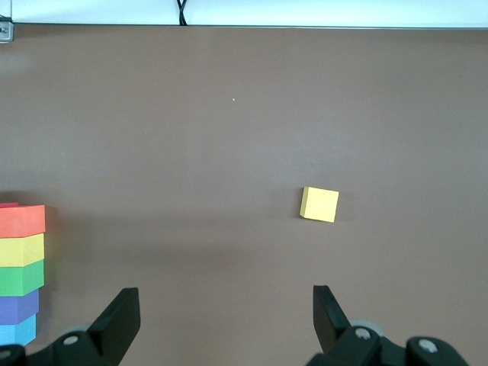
object width the lone yellow block	69 millimetres.
real distance the coloured column located at (22,267) to the lone yellow block located at (319,204)	623 millimetres.
